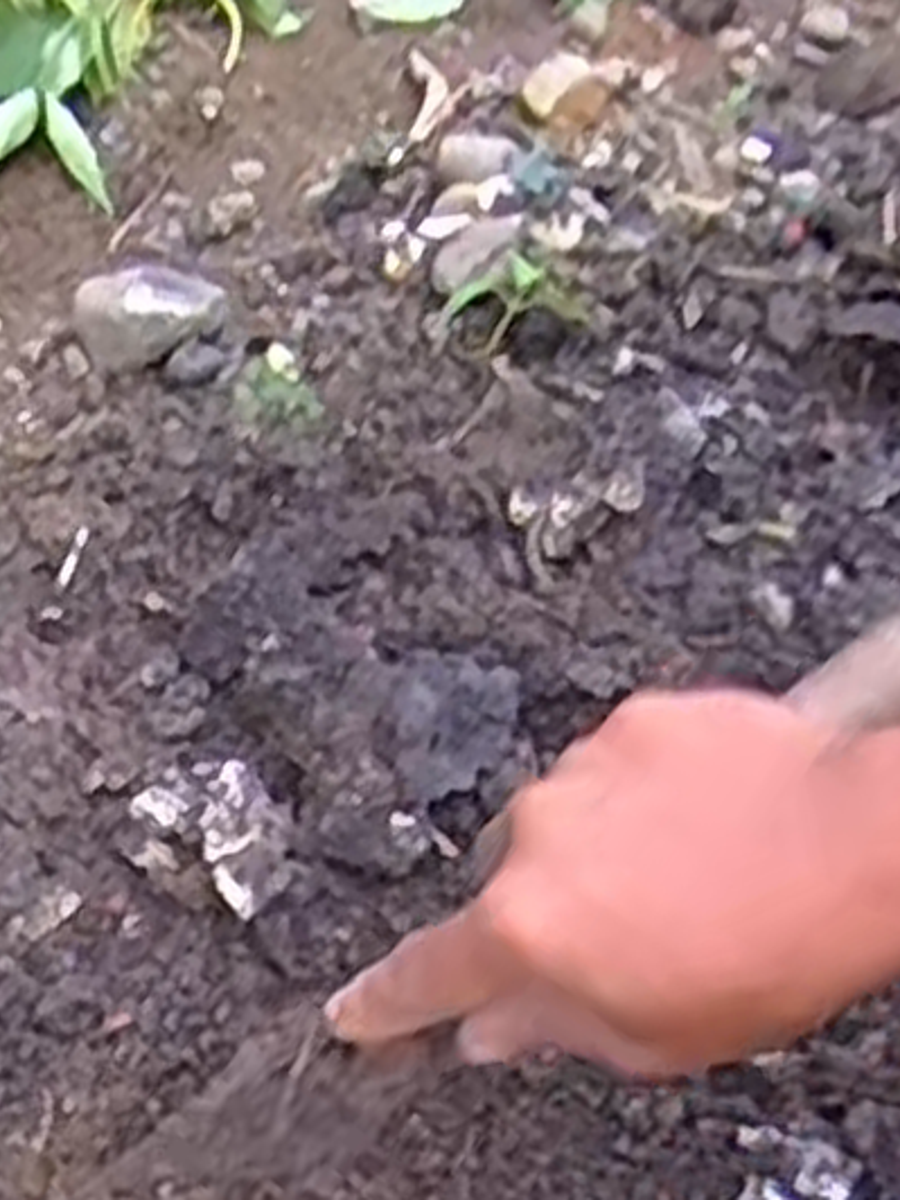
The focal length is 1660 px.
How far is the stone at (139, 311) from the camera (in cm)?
69.6
